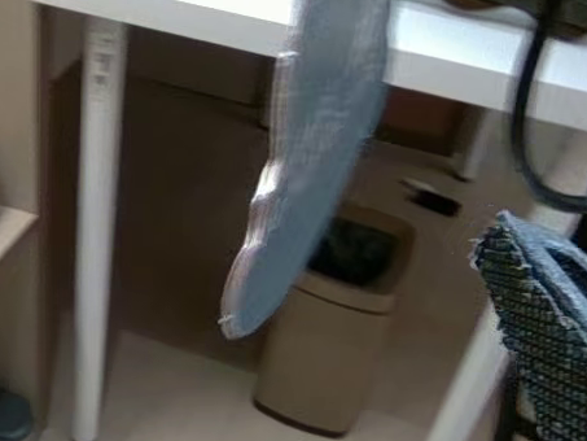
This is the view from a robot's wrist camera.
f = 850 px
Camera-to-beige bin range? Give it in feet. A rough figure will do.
about 4 ft

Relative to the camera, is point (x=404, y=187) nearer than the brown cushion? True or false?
no brown cushion visible

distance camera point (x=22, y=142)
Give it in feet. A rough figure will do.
about 3 ft

